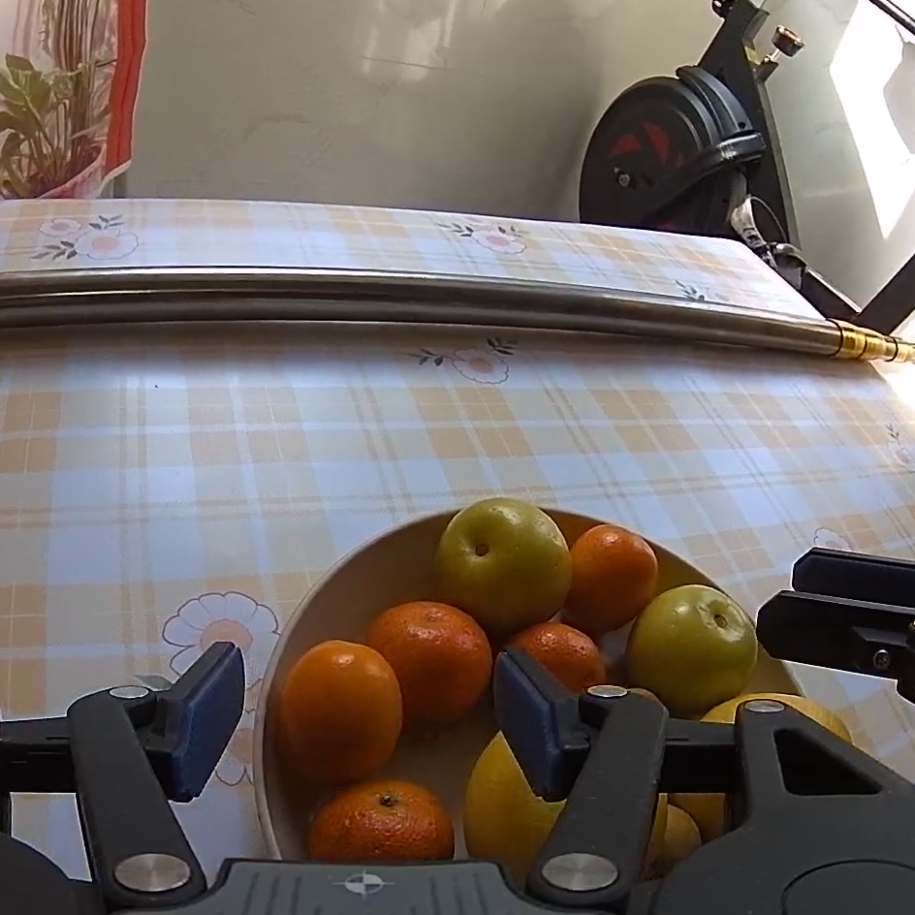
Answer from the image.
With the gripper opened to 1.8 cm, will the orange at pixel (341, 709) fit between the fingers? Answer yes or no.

no

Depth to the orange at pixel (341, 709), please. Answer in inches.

Depth: 7.0 in.

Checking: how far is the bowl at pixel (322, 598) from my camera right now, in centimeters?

The depth is 21.7 cm.

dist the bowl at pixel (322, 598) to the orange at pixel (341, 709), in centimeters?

Around 4.5 cm, point to point.

